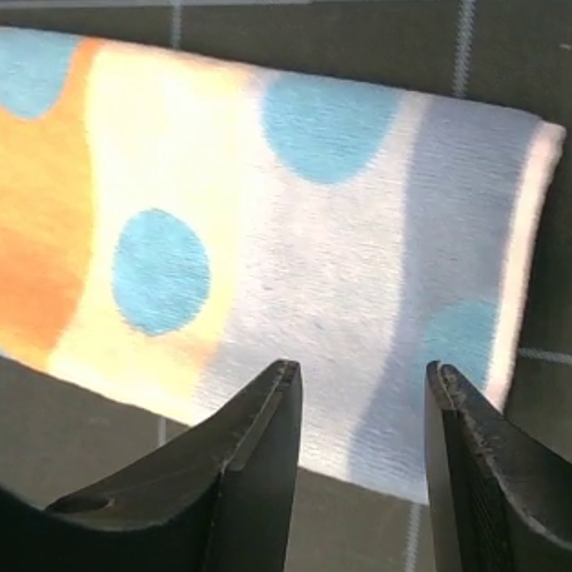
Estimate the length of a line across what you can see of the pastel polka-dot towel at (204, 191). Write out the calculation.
Real size: about 12.4 cm
Endpoints: (157, 412), (232, 65)
Apparent size = sqrt((232 - 157)^2 + (412 - 65)^2) = 355 px
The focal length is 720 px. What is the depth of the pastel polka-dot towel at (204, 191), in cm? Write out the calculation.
Depth = focal length * real size / apparent size = 720 * 12.4 / 355 = 25.1 cm
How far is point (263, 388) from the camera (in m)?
0.123
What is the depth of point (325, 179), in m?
0.221
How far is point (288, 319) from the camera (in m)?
0.242
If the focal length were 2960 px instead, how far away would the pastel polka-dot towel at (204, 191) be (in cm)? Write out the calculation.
Depth = focal length * real size / apparent size = 2960 * 12.4 / 355 = 103.4 cm
